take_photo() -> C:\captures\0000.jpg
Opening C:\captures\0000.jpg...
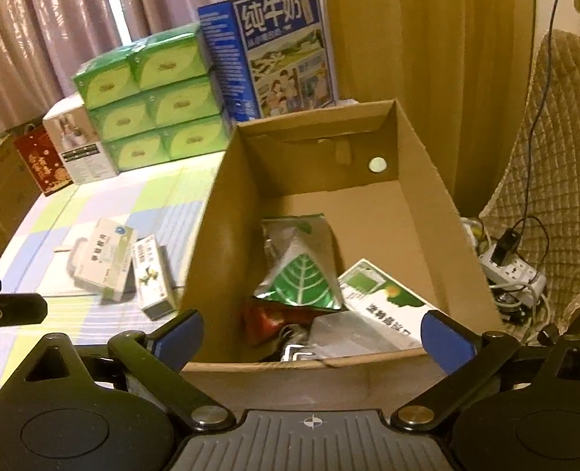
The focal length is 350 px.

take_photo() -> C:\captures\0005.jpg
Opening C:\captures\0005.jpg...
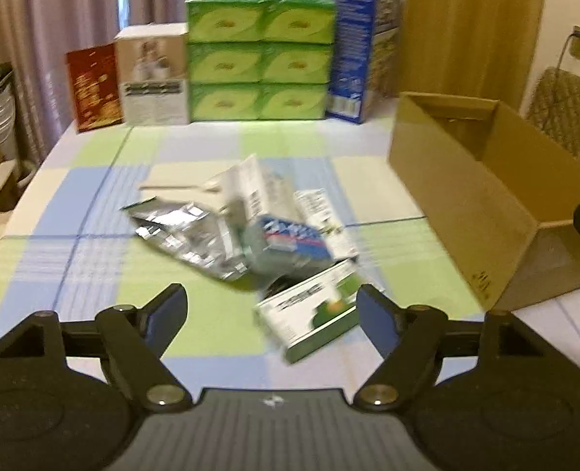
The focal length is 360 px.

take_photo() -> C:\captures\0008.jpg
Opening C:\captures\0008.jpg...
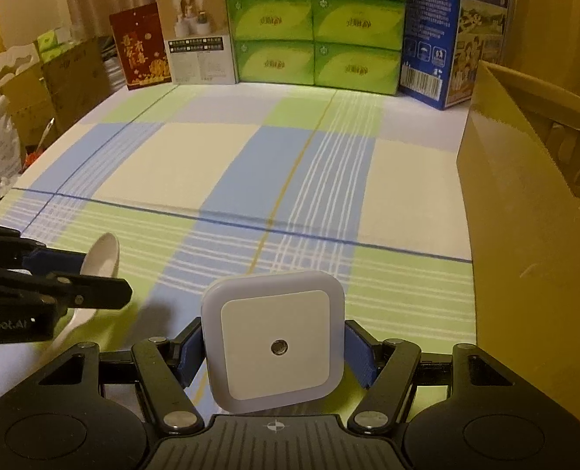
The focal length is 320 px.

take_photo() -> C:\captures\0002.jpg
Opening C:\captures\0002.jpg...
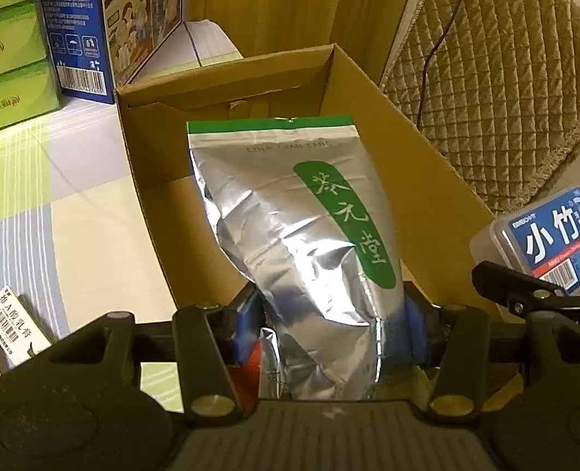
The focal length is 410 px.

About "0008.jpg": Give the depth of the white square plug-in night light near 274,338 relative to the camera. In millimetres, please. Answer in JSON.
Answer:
{"value_mm": 120}
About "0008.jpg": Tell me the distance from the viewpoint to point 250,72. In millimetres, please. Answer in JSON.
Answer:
{"value_mm": 494}
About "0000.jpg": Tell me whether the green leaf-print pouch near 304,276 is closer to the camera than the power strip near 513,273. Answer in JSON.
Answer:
{"value": true}
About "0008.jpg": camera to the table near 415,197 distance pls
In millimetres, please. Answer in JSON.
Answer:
{"value_mm": 300}
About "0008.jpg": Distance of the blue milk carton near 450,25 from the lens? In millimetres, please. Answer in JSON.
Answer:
{"value_mm": 339}
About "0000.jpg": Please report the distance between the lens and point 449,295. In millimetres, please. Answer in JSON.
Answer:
{"value_mm": 294}
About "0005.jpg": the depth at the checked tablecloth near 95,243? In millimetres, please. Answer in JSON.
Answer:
{"value_mm": 402}
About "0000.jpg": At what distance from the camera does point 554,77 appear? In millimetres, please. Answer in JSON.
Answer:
{"value_mm": 505}
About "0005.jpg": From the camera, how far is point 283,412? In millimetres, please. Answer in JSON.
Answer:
{"value_mm": 60}
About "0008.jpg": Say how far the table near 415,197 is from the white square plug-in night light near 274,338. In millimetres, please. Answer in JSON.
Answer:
{"value_mm": 234}
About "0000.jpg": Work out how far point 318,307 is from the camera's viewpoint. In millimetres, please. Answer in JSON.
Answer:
{"value_mm": 315}
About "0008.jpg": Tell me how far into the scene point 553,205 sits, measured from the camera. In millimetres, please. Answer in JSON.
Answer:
{"value_mm": 118}
